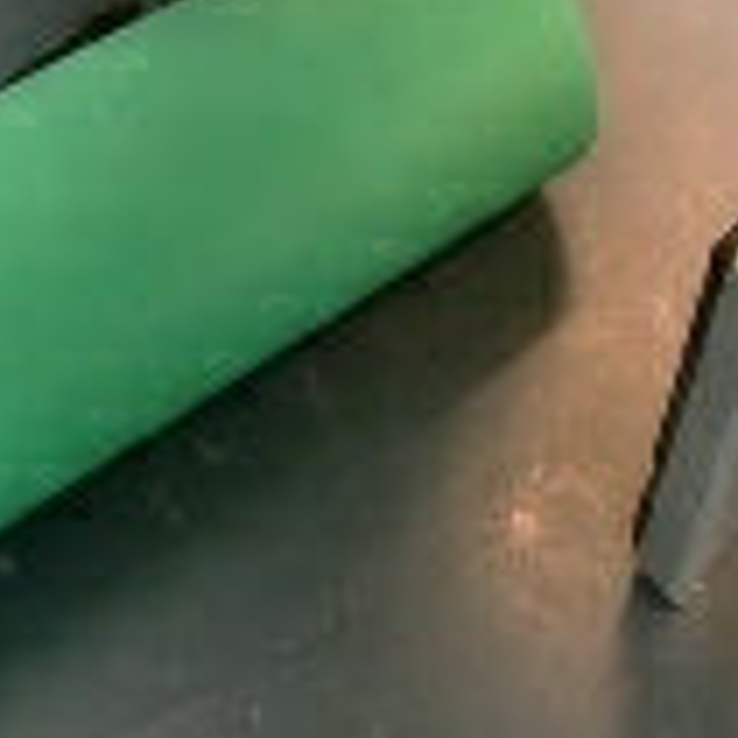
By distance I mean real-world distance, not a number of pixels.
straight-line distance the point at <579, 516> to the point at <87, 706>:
0.061 metres
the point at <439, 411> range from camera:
0.145 metres
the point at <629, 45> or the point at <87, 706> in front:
The point at <87, 706>
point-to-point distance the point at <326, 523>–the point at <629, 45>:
0.088 metres
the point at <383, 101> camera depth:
0.139 metres
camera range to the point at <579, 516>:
0.136 metres
